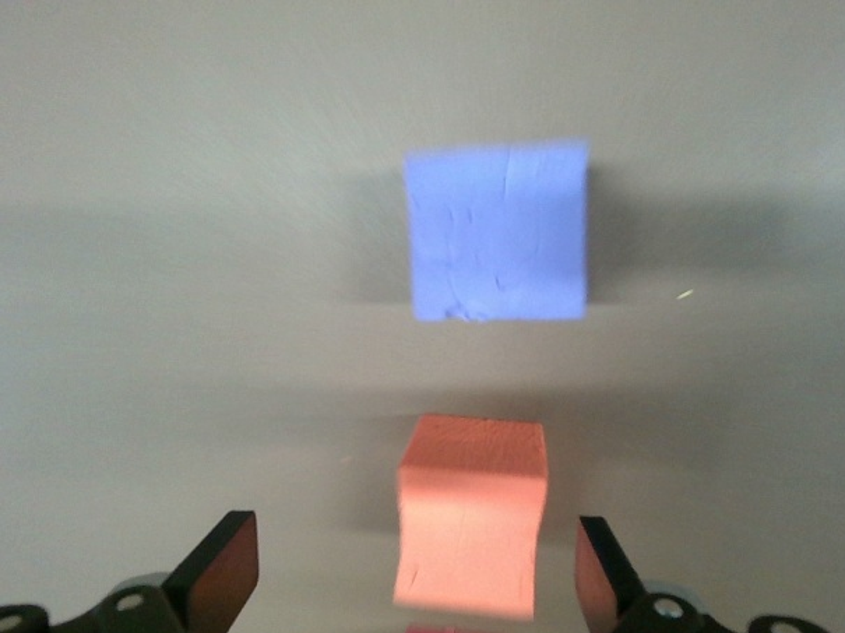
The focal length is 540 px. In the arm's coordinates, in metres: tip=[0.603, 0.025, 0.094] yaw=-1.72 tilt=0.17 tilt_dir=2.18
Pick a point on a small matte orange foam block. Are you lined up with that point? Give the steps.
Small matte orange foam block: pixel (469, 474)
Going straight down, the gripper lands at: (440, 474)
Gap right in the image ≈ 0.012 m
Gap up in the image ≈ 0.000 m
Image right, in the arm's axes = (cos(yaw), sin(yaw)) = (cos(-1.72), sin(-1.72)) = (-0.149, -0.989)
Image up, in the arm's axes = (-sin(yaw), cos(yaw)) = (0.989, -0.149)
Move = gap right · image right + gap up · image up = 0.012 · (-0.149, -0.989) + 0.000 · (0.989, -0.149) = (-0.002, -0.012) m
Target = tip + move = (0.603, 0.025) + (-0.002, -0.012) = (0.601, 0.013) m
Distance to move = √((-0.002)² + (-0.012)²) = 0.012 m
Lined up (within 0.02 m)? 0.012 < 0.02, so yes
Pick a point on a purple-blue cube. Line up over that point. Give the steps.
Purple-blue cube: pixel (497, 213)
Going straight down, the gripper lands at: (440, 474)
Gap right in the image ≈ 0.024 m
Gap up in the image ≈ 0.099 m
Image right, in the arm's axes = (cos(yaw), sin(yaw)) = (cos(-1.72), sin(-1.72)) = (-0.149, -0.989)
Image up, in the arm's axes = (-sin(yaw), cos(yaw)) = (0.989, -0.149)
Move = gap right · image right + gap up · image up = 0.024 · (-0.149, -0.989) + 0.099 · (0.989, -0.149) = (0.094, -0.038) m
Target = tip + move = (0.603, 0.025) + (0.094, -0.038) = (0.697, -0.013) m
Distance to move = √(0.094² + (-0.038)²) = 0.101 m
Lined up already (within 0.02 m)? 0.101 ≥ 0.02, so no
